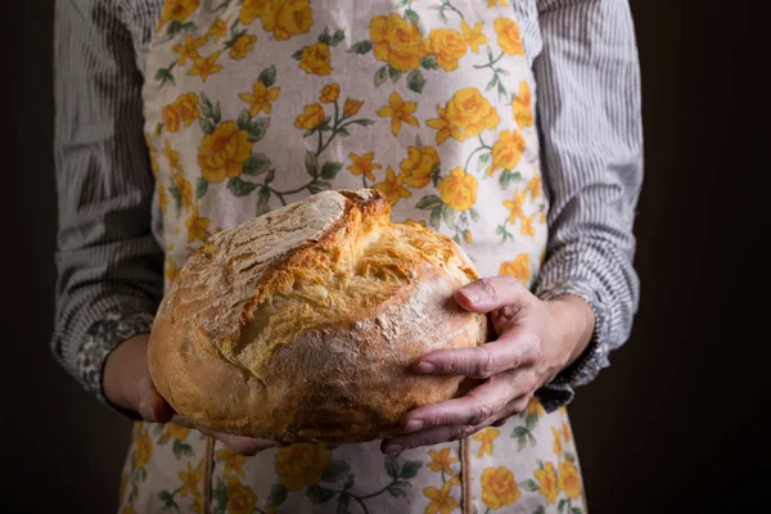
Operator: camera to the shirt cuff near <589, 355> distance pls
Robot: 103.4 cm
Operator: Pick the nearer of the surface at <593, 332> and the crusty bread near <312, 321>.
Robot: The crusty bread near <312, 321>
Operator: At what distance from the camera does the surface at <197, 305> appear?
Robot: 80.5 cm
